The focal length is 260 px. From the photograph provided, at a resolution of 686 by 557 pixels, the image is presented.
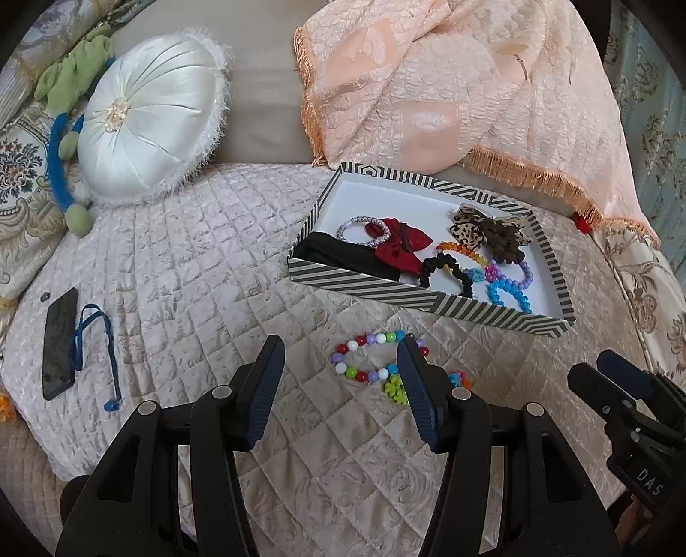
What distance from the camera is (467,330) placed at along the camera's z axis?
24.3cm

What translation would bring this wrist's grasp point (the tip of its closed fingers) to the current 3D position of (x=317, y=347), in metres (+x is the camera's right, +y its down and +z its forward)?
(-0.019, 0.024, 0.096)

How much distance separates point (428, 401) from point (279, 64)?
0.553 metres

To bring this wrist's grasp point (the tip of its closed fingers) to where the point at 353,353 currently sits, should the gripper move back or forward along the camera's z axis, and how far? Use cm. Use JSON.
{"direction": "forward", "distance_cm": 9.3}

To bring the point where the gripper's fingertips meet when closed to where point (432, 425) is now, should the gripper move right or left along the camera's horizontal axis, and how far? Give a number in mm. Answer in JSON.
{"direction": "right", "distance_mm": 28}

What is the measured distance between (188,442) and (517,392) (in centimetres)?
26.2

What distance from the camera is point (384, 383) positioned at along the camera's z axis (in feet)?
0.673

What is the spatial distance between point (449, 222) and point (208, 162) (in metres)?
0.519

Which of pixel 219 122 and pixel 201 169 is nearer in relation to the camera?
pixel 219 122

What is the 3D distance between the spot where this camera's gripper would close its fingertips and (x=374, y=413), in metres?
0.094

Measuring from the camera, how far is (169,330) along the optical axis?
22.5cm

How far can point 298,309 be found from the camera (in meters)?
0.252

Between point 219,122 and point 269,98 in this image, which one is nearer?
point 219,122

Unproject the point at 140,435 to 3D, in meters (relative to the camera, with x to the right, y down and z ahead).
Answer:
(-0.058, 0.045, 0.051)

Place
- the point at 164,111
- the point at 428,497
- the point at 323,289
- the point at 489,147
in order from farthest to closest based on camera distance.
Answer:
the point at 489,147, the point at 164,111, the point at 323,289, the point at 428,497

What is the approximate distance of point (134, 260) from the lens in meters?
0.286

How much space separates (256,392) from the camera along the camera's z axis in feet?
0.256

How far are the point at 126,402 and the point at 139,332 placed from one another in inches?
3.10

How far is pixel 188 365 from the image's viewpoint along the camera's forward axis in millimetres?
203

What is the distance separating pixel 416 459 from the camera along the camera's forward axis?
162mm

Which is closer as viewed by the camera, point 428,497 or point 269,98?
point 428,497

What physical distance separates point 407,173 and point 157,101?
444mm

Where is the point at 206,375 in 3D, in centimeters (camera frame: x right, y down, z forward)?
(-11.6, 8.2, 19.8)

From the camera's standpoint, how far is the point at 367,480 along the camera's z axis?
152 millimetres

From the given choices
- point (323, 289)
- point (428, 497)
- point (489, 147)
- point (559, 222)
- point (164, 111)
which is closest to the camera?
point (428, 497)

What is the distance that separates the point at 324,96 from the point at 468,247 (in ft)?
1.078

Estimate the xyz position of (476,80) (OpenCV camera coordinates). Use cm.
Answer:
(23.8, -34.8, 31.4)
